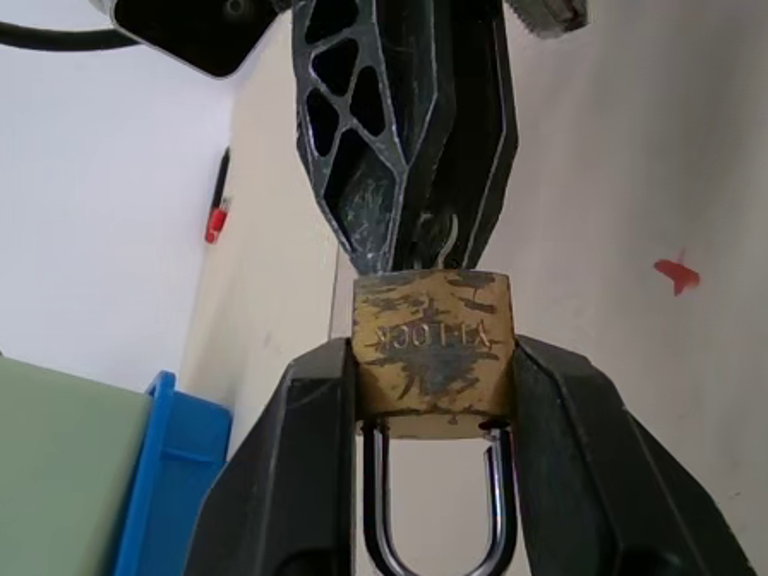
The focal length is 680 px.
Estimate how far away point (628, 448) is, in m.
0.068
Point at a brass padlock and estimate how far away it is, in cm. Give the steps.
Pixel: (434, 342)
Edge pixels: (432, 271), (432, 438)
Size in the image = 438 - 271 = 167 px
Physical size ≈ 2.4 cm
Distance = focal length * physical size / size in the image = 680 * 2.4 / 167 = 9.8 cm
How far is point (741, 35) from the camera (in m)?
0.169
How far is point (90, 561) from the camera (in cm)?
41.2
